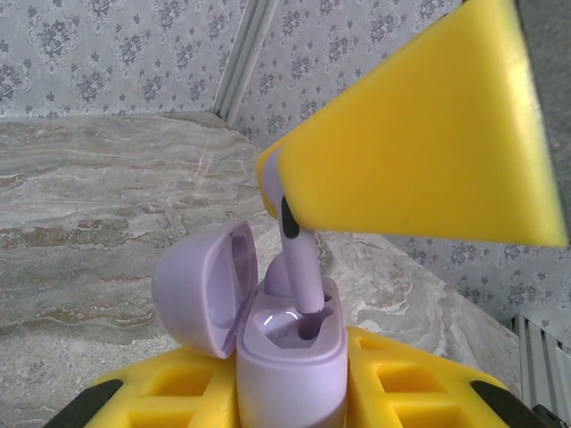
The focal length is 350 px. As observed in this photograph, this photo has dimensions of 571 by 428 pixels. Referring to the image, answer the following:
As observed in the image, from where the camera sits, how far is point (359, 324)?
42.2 cm

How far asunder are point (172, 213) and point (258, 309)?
0.393 meters

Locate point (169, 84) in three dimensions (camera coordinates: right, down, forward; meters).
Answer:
(-0.229, -0.249, 0.664)

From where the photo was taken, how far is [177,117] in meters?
0.666

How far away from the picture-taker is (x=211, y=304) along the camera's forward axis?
6.1 cm

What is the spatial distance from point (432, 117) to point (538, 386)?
1.931ft

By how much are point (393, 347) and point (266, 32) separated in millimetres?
776

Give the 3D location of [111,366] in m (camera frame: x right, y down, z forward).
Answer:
(-0.137, 0.116, 0.265)

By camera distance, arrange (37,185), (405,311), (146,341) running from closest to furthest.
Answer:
(146,341) → (37,185) → (405,311)

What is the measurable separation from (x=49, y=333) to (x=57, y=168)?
0.749 feet

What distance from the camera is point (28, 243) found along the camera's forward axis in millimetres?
317

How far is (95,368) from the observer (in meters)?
0.259

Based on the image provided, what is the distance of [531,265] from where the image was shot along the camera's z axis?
591 millimetres

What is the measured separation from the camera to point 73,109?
540 mm

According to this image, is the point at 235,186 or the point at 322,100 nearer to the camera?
the point at 235,186

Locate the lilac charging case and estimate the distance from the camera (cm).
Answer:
(290, 370), 5.5 cm

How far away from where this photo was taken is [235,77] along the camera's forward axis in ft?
2.539

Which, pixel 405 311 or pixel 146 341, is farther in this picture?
pixel 405 311
